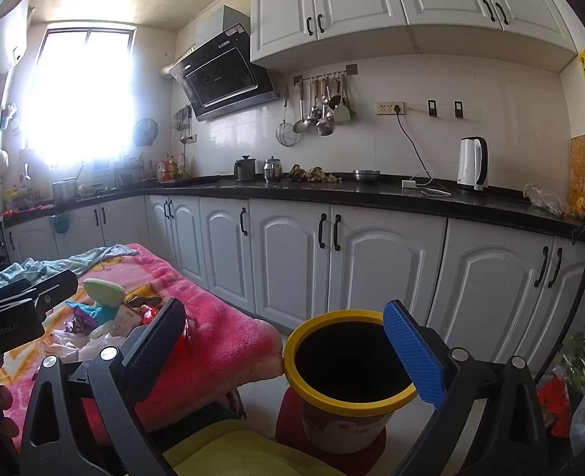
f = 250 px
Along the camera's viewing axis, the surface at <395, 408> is 27 cm out.
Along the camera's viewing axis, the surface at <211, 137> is 194 cm out.
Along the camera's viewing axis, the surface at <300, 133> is 145 cm out.
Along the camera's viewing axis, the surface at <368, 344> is 51 cm out.
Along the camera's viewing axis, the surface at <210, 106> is 172 cm out.
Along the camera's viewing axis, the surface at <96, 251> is 68 cm out.
